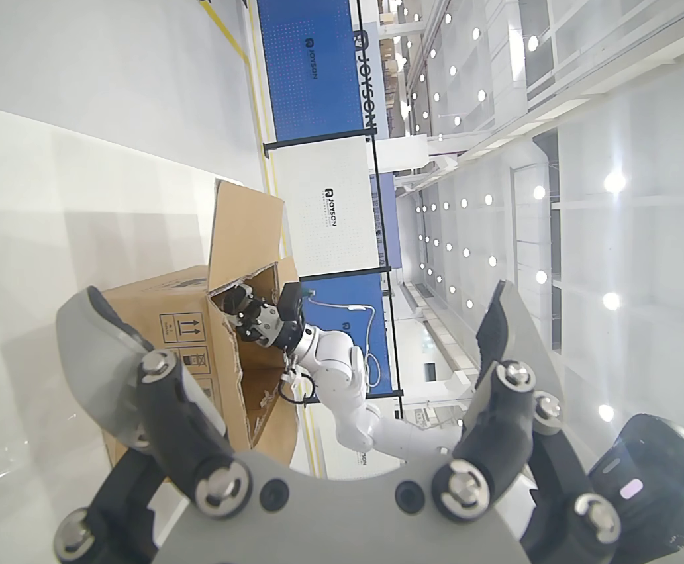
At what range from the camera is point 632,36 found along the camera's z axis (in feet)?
8.866

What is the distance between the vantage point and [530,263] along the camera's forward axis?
195.81 inches

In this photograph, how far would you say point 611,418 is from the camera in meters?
3.959

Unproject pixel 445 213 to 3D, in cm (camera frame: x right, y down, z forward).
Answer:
(230.5, -152.9, 700.8)

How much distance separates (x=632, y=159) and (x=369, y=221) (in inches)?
118.49

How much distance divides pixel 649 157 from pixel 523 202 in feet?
6.195

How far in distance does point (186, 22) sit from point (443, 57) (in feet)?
18.639

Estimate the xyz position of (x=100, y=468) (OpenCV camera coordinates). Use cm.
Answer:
(-28.5, 22.0, 36.2)

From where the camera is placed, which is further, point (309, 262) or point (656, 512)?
point (309, 262)

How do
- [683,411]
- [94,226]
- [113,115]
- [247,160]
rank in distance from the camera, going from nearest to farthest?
[94,226] < [113,115] < [247,160] < [683,411]

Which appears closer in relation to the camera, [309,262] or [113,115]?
[113,115]

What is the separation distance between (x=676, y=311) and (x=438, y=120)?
5071 mm

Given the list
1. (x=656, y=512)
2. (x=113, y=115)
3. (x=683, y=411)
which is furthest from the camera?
(x=683, y=411)

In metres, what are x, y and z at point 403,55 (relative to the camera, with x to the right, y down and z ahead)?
(1.274, -4.674, 6.280)

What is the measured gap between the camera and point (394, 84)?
6461 millimetres

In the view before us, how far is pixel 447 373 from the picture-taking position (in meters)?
6.303

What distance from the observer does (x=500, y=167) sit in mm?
5240

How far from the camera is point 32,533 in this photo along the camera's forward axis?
0.885 feet

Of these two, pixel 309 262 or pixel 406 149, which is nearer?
pixel 309 262

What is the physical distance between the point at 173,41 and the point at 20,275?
202.8 centimetres

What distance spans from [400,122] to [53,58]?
670.1 cm

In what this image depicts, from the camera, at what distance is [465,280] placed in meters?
6.963

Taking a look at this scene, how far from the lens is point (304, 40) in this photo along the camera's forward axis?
291.1cm
